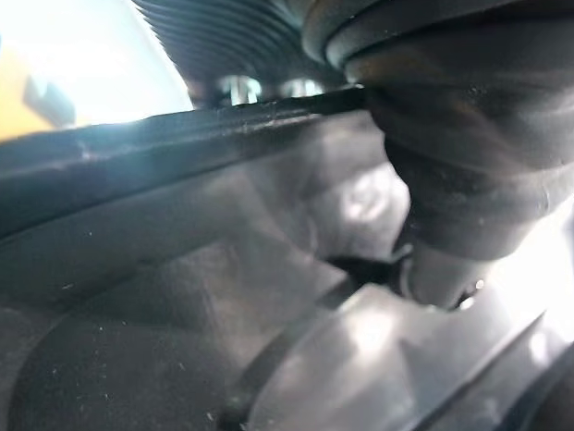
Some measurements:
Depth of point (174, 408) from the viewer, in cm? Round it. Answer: 8 cm
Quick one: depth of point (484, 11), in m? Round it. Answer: 0.04 m
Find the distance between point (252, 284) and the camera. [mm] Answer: 89 mm
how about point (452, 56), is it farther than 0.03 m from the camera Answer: Yes
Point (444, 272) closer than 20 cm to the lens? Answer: Yes
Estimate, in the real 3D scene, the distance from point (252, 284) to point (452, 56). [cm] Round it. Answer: 7 cm
